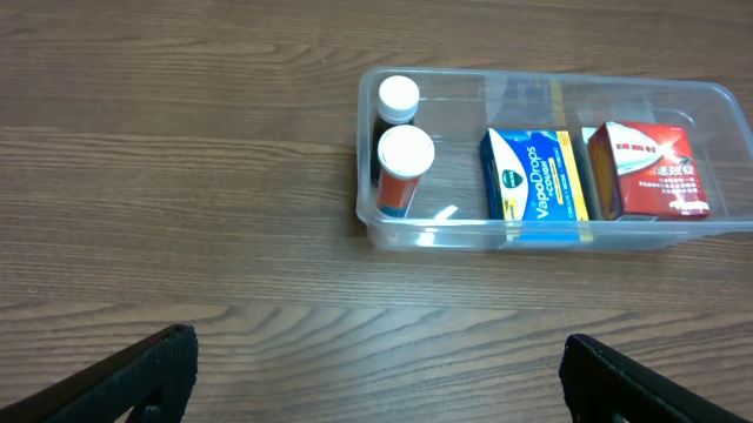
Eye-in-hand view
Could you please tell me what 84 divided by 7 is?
12
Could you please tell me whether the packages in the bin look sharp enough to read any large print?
Yes, large print is readable
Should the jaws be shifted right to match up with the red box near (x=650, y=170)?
Yep
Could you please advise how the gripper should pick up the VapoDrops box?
Grip it gently by two opposite sides so the carton isn't crushed.
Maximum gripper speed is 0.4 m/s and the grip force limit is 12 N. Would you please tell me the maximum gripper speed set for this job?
0.4 m/s
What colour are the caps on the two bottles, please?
White
